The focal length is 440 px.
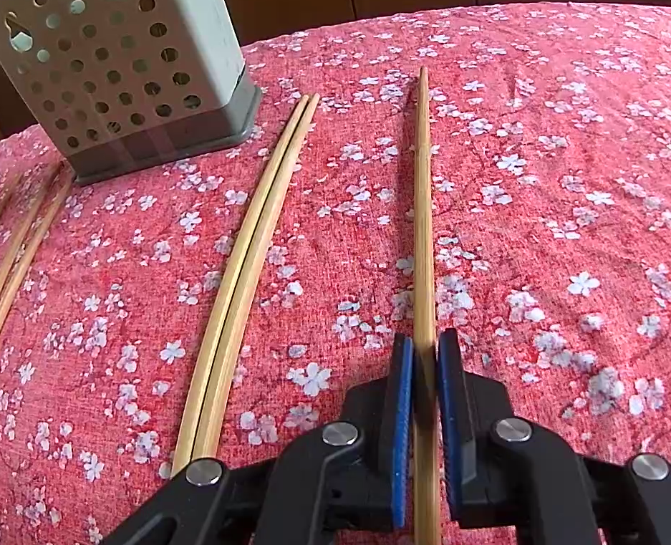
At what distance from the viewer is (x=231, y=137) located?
8.86 inches

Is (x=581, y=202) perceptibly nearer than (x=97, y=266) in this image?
Yes

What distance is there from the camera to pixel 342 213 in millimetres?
176

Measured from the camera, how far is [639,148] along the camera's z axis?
15.7 centimetres

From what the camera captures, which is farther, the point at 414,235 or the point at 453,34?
the point at 453,34

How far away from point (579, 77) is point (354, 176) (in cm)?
13.9

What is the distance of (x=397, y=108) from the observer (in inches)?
8.36

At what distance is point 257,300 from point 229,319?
0.53 inches

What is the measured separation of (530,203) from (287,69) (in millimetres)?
188

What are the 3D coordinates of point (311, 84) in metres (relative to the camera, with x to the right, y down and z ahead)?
(-0.018, -0.111, 0.247)

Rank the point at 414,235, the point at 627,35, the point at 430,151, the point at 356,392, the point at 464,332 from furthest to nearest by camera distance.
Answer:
1. the point at 627,35
2. the point at 430,151
3. the point at 414,235
4. the point at 464,332
5. the point at 356,392

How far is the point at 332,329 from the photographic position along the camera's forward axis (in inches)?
5.74

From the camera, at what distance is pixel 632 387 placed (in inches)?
4.11

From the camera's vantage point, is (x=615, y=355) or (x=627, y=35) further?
(x=627, y=35)

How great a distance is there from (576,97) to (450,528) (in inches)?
8.01

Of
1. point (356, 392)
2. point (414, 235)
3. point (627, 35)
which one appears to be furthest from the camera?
point (627, 35)

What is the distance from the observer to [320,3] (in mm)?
1152

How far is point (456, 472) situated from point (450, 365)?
0.033 meters

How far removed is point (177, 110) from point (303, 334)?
142 mm

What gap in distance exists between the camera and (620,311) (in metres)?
0.119

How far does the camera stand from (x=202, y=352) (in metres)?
0.149

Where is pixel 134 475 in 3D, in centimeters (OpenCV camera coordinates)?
(-7.3, 7.0, 13.1)

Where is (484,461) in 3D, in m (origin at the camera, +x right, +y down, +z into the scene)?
(0.026, 0.036, 0.074)
